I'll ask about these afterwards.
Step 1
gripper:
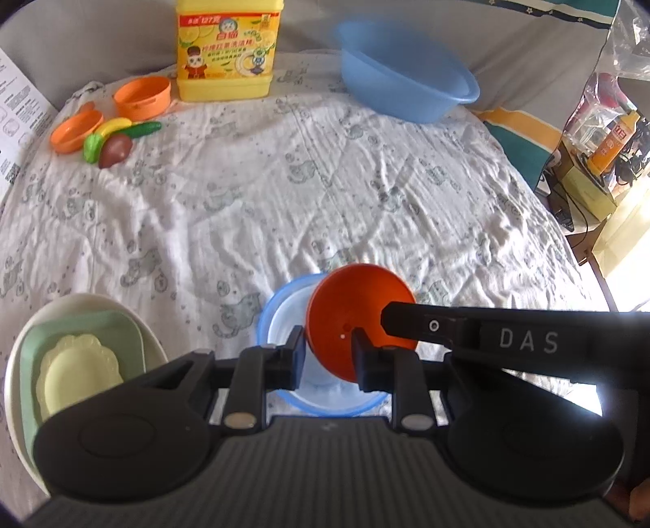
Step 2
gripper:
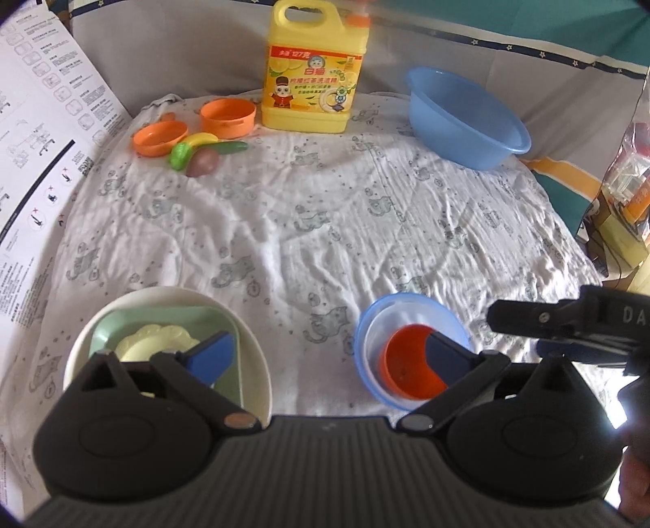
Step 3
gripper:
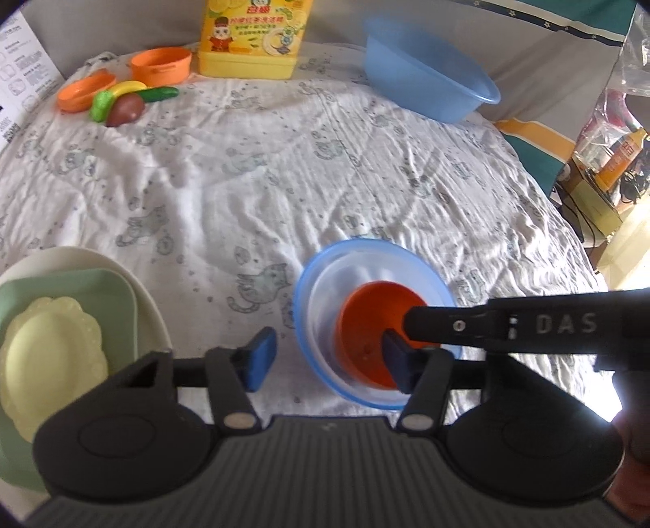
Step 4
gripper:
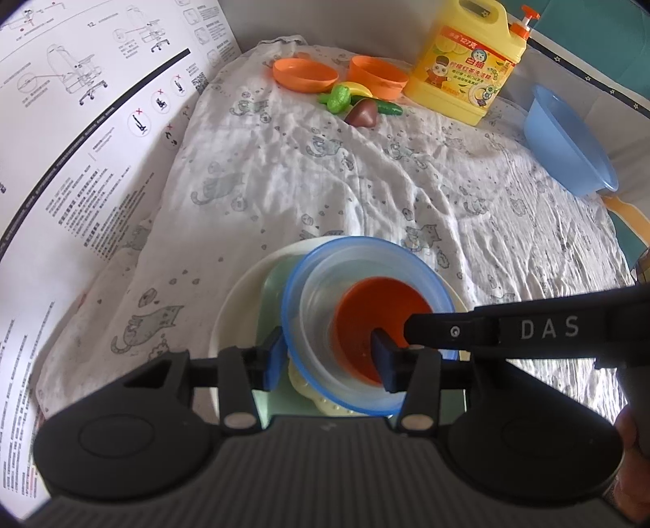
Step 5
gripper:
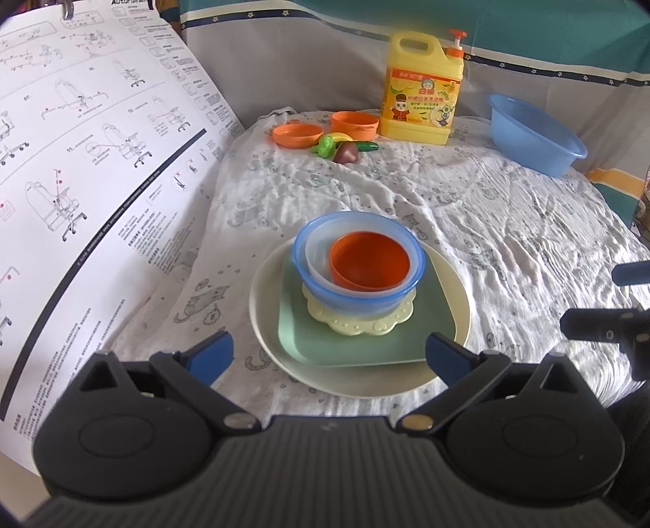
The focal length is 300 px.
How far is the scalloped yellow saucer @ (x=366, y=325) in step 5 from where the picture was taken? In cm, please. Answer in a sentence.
Along the camera's viewing axis, the scalloped yellow saucer @ (x=366, y=325) in step 5 is 23 cm out.
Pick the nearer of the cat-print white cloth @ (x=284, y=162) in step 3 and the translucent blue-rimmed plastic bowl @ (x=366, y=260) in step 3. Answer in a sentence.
Between the cat-print white cloth @ (x=284, y=162) in step 3 and the translucent blue-rimmed plastic bowl @ (x=366, y=260) in step 3, the one closer to the camera is the translucent blue-rimmed plastic bowl.
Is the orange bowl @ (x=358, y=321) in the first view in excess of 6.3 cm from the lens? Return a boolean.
True
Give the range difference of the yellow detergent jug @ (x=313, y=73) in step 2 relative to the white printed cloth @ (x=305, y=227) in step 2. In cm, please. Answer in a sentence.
Taking the white printed cloth @ (x=305, y=227) in step 2 as the reference, the yellow detergent jug @ (x=313, y=73) in step 2 is farther away by 5 cm.
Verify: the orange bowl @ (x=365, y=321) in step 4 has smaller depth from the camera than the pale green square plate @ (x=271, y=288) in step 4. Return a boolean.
True
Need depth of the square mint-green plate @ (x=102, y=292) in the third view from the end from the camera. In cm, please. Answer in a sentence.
The square mint-green plate @ (x=102, y=292) in the third view from the end is at a depth of 15 cm.
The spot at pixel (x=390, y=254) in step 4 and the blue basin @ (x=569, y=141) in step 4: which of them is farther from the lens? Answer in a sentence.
Between the blue basin @ (x=569, y=141) in step 4 and the spot at pixel (x=390, y=254) in step 4, the one that lies farther from the camera is the blue basin @ (x=569, y=141) in step 4.
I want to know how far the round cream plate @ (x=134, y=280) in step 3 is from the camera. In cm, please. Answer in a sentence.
Along the camera's viewing axis, the round cream plate @ (x=134, y=280) in step 3 is 15 cm out.
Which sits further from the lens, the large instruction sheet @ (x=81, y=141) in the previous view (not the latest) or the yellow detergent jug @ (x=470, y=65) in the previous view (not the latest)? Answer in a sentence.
Of the yellow detergent jug @ (x=470, y=65) in the previous view (not the latest) and the large instruction sheet @ (x=81, y=141) in the previous view (not the latest), the one with the larger depth is the yellow detergent jug.
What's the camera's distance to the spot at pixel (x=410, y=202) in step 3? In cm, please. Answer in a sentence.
Looking through the camera, the spot at pixel (x=410, y=202) in step 3 is about 30 cm away.
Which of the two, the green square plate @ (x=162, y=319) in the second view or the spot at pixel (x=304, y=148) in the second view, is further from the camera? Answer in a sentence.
Seen from the camera, of the green square plate @ (x=162, y=319) in the second view and the spot at pixel (x=304, y=148) in the second view the further one is the spot at pixel (x=304, y=148) in the second view.
